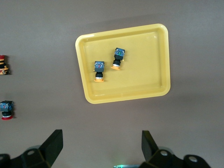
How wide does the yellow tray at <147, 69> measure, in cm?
33.5

